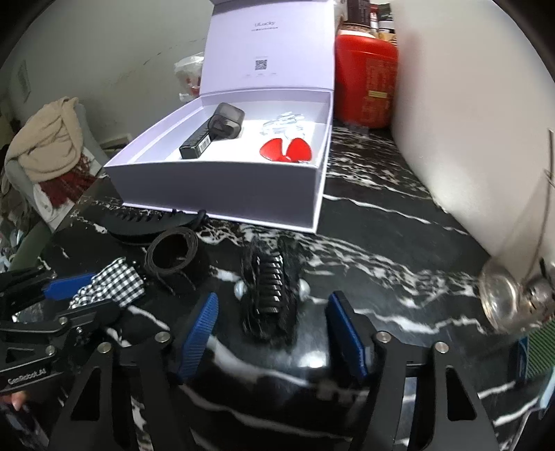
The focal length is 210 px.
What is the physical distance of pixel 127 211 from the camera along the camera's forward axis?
20.3 centimetres

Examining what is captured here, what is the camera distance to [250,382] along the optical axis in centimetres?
10.0

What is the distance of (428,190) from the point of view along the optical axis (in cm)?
18.7

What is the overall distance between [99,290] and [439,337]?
0.243 m

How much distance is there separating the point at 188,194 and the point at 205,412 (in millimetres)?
162

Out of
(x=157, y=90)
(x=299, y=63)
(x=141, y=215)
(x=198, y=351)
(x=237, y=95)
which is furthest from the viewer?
(x=157, y=90)

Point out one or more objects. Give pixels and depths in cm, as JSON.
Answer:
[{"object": "black bar", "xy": [197, 144], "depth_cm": 24.0}, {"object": "red canister", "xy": [365, 90], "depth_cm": 23.0}, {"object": "grey case", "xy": [227, 119], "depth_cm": 25.6}]

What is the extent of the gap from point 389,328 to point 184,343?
0.115 metres

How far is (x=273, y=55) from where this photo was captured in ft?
0.788

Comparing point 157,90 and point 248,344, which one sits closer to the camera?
point 248,344

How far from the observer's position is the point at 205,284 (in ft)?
0.465

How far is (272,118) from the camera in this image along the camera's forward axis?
1.000 feet

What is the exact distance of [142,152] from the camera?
8.54 inches

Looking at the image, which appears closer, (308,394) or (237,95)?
(308,394)

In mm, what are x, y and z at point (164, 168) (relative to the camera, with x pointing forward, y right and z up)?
(149, -88, 55)

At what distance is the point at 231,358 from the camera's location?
0.109 metres

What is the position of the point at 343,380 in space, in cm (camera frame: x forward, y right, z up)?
(9.6, 3.9, -8.1)

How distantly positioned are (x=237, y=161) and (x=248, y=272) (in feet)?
0.229
